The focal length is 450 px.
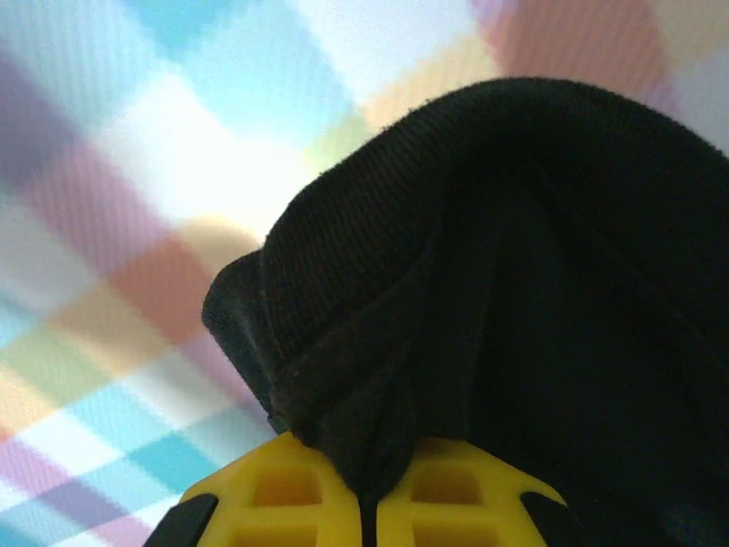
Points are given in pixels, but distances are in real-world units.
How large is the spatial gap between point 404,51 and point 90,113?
0.220m

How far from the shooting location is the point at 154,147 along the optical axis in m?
0.320

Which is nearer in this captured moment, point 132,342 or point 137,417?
point 132,342

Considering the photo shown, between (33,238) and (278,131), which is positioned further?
(33,238)

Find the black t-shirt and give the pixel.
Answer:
[513,286]

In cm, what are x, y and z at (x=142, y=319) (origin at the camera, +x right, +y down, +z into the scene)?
(-19.5, 4.0, 40.3)

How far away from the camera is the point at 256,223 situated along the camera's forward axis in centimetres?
34.6

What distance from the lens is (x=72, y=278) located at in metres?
0.384

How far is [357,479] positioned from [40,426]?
0.573 m

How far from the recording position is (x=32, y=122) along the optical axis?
1.037ft

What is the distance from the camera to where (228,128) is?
0.310 m

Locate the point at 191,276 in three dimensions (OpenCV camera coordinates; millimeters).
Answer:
(-140, 1, 375)

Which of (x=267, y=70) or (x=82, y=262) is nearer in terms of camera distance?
(x=267, y=70)

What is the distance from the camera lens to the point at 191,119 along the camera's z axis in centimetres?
30.8

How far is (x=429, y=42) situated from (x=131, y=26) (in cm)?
18.8

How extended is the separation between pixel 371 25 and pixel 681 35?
18.5cm

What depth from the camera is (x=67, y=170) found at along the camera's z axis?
333 millimetres

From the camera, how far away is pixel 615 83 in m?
0.280
